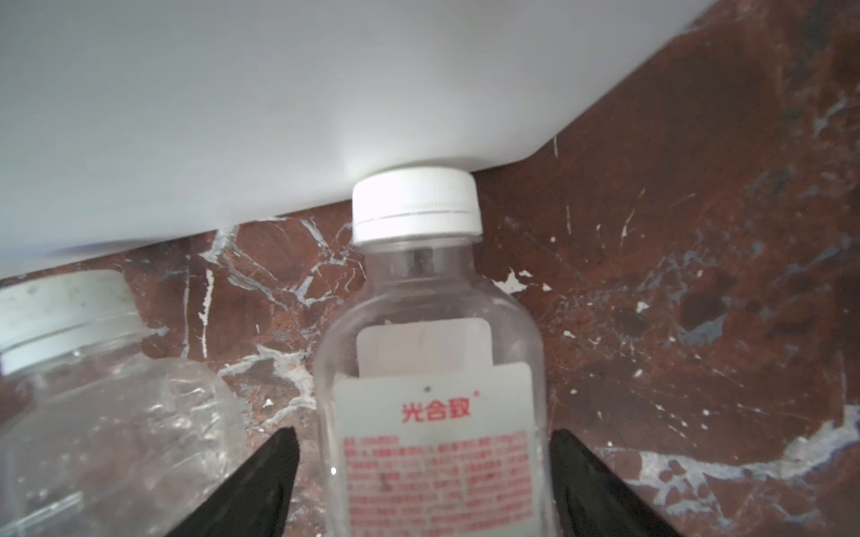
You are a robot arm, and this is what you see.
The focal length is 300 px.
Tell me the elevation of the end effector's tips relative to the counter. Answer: approx. 3.0 centimeters
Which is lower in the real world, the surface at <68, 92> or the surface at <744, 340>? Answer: the surface at <744, 340>
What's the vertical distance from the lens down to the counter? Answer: approx. 12.1 centimeters
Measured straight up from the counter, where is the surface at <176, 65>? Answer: approx. 8.6 centimeters
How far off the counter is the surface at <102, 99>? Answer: approx. 8.4 centimeters
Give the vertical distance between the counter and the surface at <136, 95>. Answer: approx. 8.3 centimeters
